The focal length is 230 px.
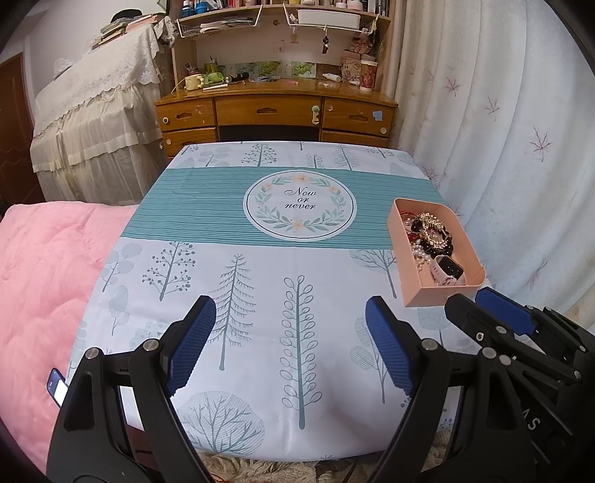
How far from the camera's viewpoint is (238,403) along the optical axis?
0.184 m

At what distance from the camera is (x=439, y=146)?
2.024 ft

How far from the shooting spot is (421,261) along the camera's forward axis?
30.9 centimetres

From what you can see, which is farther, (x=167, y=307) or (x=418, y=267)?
(x=418, y=267)

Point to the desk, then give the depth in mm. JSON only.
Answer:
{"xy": [260, 282], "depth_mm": 292}

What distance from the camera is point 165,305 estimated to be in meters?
0.258

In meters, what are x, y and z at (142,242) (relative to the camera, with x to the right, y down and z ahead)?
(-0.256, 0.015, 0.331)

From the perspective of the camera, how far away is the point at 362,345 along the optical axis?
232mm

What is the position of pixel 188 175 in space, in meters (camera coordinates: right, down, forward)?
(-0.236, -0.133, 0.473)

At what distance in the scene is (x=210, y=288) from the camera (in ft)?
0.922

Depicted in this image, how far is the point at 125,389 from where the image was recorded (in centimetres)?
16.8

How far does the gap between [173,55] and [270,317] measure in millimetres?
1413

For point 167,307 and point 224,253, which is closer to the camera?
point 167,307

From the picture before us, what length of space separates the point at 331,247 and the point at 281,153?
0.314 metres

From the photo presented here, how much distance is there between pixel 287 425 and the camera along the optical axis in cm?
16.9

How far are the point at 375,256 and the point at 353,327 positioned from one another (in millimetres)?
120

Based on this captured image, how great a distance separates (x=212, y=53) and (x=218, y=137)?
2.398ft

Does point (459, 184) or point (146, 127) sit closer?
point (459, 184)
